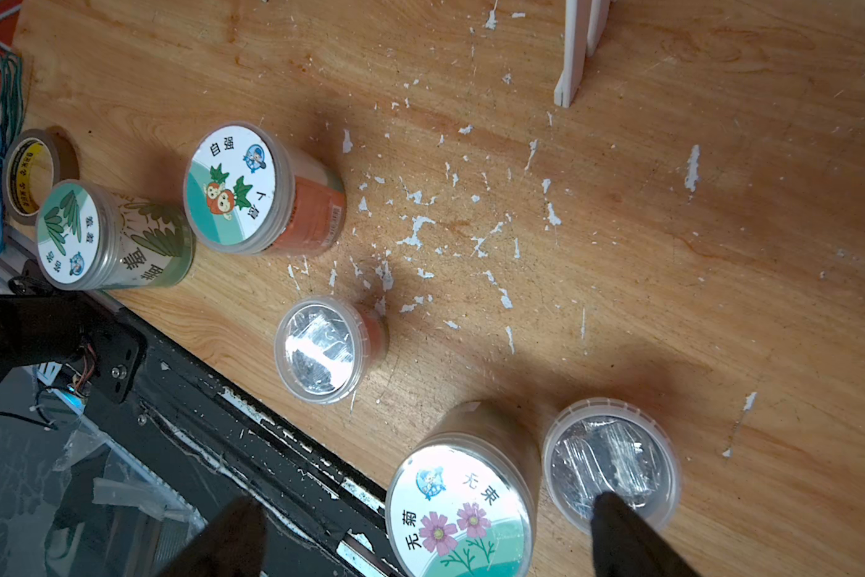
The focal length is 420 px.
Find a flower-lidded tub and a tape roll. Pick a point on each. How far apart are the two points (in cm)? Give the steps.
Flower-lidded tub: pixel (463, 492), depth ≈ 22.6 cm
Tape roll: pixel (39, 144), depth ≈ 46.5 cm
Offset across the image ≈ 51.7 cm
Depth offset = 46.5 - 22.6 = 23.9 cm
Distance = √(offset across the image² + depth offset²) = √(51.7² + 23.9²) = 57.0 cm
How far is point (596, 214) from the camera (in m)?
0.286
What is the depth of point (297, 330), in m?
0.288
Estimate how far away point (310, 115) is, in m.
0.362
